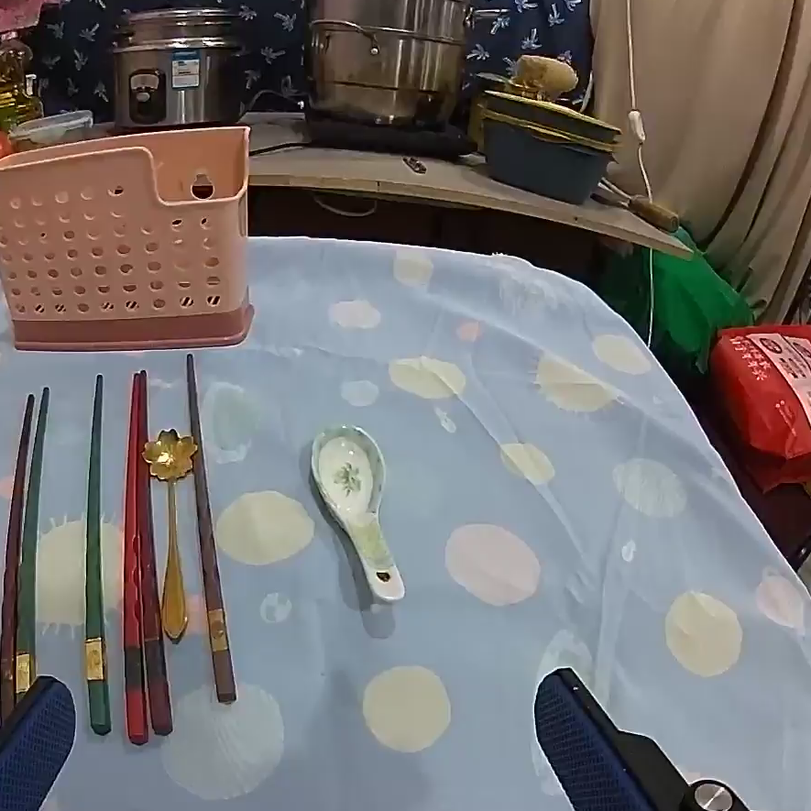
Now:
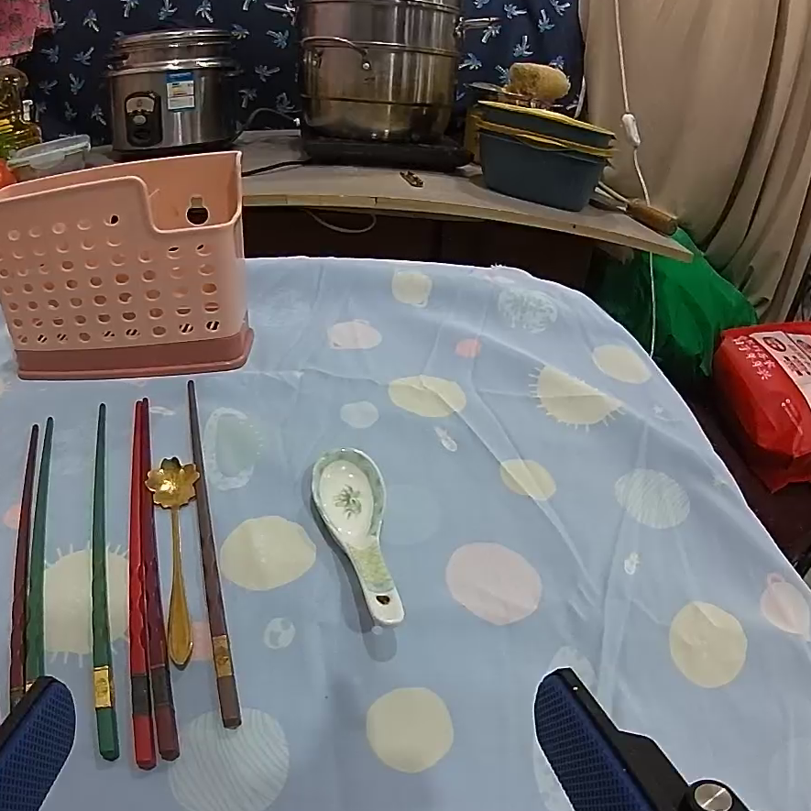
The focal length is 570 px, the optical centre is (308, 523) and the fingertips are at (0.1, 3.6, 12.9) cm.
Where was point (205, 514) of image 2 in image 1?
[202, 487]
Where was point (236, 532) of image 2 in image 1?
[234, 506]
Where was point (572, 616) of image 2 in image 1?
[570, 600]
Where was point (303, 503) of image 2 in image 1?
[302, 479]
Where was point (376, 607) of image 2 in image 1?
[376, 583]
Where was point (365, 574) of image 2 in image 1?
[364, 550]
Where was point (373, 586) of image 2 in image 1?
[373, 563]
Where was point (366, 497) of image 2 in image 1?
[365, 474]
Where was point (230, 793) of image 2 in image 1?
[224, 768]
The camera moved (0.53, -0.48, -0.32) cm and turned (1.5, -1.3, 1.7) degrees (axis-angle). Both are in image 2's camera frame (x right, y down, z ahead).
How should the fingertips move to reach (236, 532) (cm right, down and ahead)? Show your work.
In image 1: (234, 506)
Lens distortion: too large to triangulate
Estimated depth ~ 28.3 cm
Right of the camera = (x - centre x) * depth / focal length = (236 - 308) * 28.3 / 570 = -3.6 cm
Down from the camera = (y - centre y) * depth / focal length = (532 - 523) * 28.3 / 570 = 0.4 cm
From the fingertips = (right, down, depth) - fingertips = (-3.6, 0.4, 28.3) - (0.1, 3.6, 12.9) = (-3.7, -3.2, 15.4) cm
If I closed now, would that point be between the fingertips? no
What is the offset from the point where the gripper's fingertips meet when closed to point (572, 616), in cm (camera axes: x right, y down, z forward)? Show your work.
In image 1: (570, 600)
Lens distortion: large, but it mostly cancels out here
With the camera's turn undone = (570, 600) rotated by (-1.5, 1.3, -1.7) degrees = (589, 608)
Shift in x = 589 - 572 = 17 px
Pixels from centre = 589 - 308 = 281 px
Depth = (focal length * move right - pixels from centre * move ahead) / shift = (570 * 0.53 - 281 * (-0.32)) / 17 = (302.1 - (-89.92)) / 17 = 392.02 / 17 = 23.1 cm
Right of the camera ~ 11.7 cm
Down from the camera ~ 4.1 cm
From the fingertips = (right, down, depth) - fingertips = (11.7, 4.1, 23.1) - (0.1, 3.6, 12.9) = (11.6, 0.5, 10.2) cm
If I closed now, would that point be between the fingertips? no
